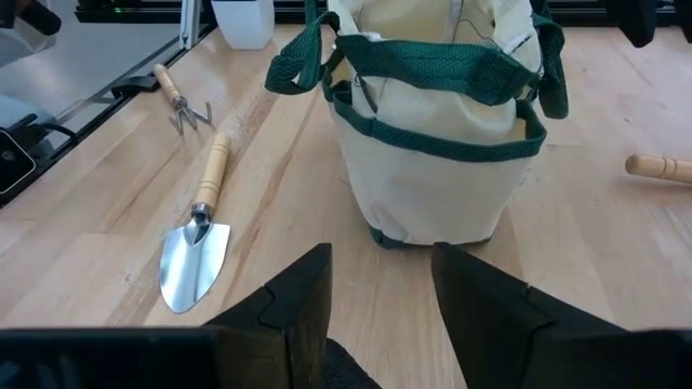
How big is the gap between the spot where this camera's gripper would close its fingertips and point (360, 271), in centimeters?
13.0

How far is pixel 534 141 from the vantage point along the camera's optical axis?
15.2 cm

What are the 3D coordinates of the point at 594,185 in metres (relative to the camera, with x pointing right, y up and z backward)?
(0.199, 0.011, -0.283)

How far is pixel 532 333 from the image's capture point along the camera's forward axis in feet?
0.192

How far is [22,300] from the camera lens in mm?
231

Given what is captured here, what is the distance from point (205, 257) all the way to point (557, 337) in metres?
0.235

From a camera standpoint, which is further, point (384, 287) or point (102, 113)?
point (102, 113)

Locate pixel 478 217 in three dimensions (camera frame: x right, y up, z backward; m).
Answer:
(0.076, -0.011, -0.205)

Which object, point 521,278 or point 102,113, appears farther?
point 102,113

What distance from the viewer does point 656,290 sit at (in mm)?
216

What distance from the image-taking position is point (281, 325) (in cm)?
5.9

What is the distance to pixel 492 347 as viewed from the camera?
0.072 meters

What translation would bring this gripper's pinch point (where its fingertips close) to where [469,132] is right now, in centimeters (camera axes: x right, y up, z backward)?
(4.3, 4.8, -4.6)

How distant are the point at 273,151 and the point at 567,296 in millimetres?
261

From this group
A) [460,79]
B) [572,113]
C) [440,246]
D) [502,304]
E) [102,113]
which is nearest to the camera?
[502,304]

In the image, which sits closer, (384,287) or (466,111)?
(466,111)

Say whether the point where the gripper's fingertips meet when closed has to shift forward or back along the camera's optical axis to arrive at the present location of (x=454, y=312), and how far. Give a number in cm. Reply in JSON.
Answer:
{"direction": "back", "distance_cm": 1.9}

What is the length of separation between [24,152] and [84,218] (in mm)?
97

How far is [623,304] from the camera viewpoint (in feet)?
0.690

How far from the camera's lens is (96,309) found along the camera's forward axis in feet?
0.736

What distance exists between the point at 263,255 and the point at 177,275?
5.8 cm

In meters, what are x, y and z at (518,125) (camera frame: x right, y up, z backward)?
(0.080, 0.034, -0.166)

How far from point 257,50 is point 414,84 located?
1.415ft

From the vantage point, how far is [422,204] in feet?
0.646

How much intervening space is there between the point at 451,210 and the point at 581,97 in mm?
292

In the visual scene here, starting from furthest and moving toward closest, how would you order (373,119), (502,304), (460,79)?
(373,119)
(460,79)
(502,304)

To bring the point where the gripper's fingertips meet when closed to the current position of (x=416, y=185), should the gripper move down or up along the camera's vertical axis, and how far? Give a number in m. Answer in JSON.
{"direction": "up", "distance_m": 0.025}
